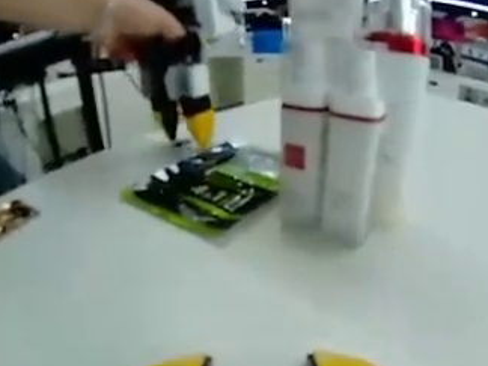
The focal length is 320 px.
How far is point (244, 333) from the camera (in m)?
0.138
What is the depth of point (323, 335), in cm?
13.6
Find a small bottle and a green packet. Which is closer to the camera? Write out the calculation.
Small bottle: at (357, 113), depth ≈ 14.7 cm
Green packet: at (214, 189), depth ≈ 25.5 cm
Depths: 14.7 < 25.5
Closer to the camera: small bottle
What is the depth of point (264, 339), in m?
0.135
